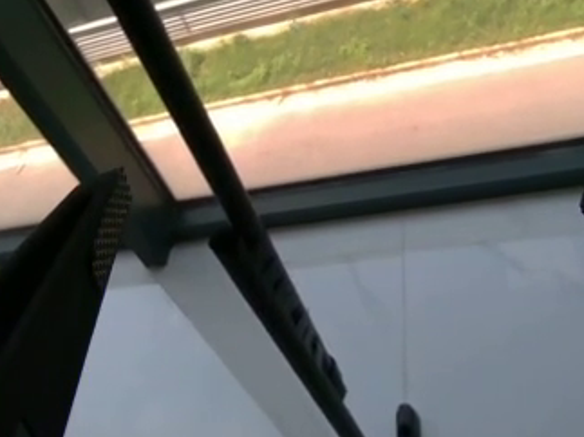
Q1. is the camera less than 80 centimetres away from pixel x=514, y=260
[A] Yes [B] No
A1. B

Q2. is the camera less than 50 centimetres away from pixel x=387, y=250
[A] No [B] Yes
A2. A

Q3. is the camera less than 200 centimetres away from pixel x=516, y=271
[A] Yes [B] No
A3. A

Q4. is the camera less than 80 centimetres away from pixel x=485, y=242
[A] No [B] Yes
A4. A

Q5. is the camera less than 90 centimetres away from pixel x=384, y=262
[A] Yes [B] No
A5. B

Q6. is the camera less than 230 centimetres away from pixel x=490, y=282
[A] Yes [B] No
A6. A

